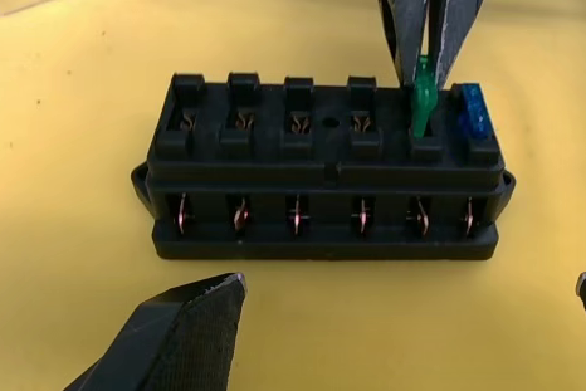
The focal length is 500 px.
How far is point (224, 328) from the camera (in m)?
0.091
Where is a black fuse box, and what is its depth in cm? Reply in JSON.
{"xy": [294, 170], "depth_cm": 12.3}
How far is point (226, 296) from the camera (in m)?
0.092
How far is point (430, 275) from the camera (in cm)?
14.0
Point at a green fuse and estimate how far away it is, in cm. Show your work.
Pixel: (425, 93)
Endpoints: (419, 135), (429, 64)
Apparent span = sqrt((429 - 419)^2 + (135 - 64)^2) = 72 px
Physical span: about 1.8 cm
Distance = focal length * physical span / apparent span = 500 * 1.8 / 72 = 12.5 cm
